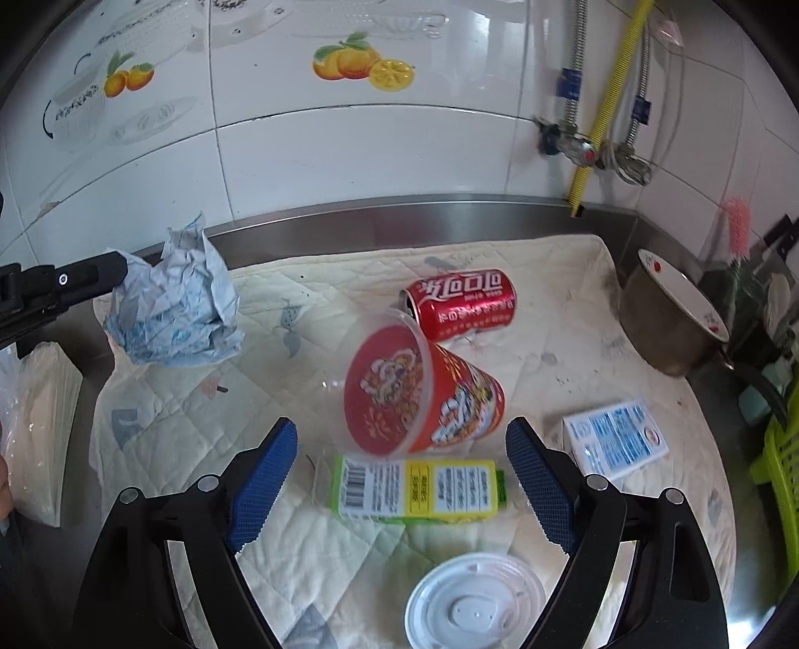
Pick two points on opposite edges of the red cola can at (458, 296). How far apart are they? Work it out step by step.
Actual span ≈ 6.0 cm
Opposite edges: (452, 272), (467, 331)
Span in the image = √((467 - 452)² + (331 - 272)²) = 61 px
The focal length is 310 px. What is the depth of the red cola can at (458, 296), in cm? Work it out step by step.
Depth = focal length × actual span / span in the image = 310 × 6.0 / 61 = 30.5 cm
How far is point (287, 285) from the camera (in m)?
0.316
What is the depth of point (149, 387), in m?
0.251
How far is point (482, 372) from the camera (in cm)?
21.4
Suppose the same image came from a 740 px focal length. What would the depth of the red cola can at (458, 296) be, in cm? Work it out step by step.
Depth = focal length × actual span / span in the image = 740 × 6.0 / 61 = 72.8 cm
